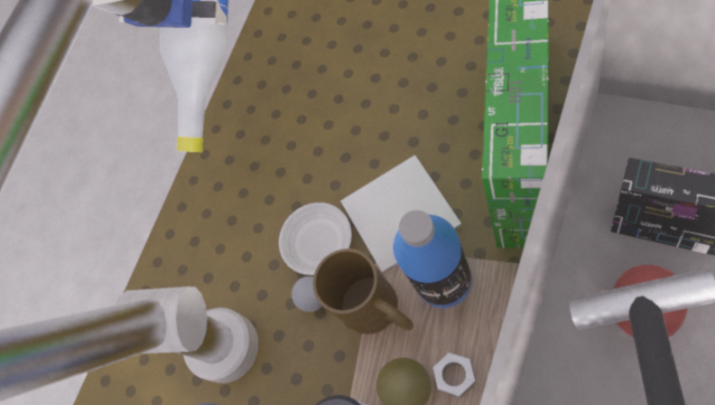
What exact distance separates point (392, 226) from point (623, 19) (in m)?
0.32

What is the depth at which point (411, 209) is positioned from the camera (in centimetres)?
78.0

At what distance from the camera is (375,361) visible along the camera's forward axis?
73.3 cm

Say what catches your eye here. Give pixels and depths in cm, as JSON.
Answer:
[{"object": "tile", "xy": [391, 203], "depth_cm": 78.9}, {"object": "ball", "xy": [403, 386], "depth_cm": 65.9}, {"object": "mug", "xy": [352, 287], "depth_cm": 76.7}, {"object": "hammer", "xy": [651, 331], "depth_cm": 51.2}]

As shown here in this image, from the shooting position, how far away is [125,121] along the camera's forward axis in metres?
2.00

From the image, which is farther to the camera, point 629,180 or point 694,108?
point 694,108

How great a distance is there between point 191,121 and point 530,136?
15.55 inches

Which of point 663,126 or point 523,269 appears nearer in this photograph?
point 523,269

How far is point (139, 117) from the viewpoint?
1993 millimetres

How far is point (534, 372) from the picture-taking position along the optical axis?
68.4 centimetres

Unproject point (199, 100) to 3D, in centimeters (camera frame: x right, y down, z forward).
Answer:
(-18.4, -11.8, 77.5)

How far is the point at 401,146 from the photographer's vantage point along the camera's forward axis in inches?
32.42

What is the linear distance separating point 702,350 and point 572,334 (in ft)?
0.39

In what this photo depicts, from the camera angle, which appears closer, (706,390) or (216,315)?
(706,390)

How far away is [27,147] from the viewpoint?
206.4cm

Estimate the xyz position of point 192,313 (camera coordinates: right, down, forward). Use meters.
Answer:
(-0.158, 0.106, 0.642)

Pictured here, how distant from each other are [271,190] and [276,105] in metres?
0.12

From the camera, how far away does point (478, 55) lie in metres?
0.84
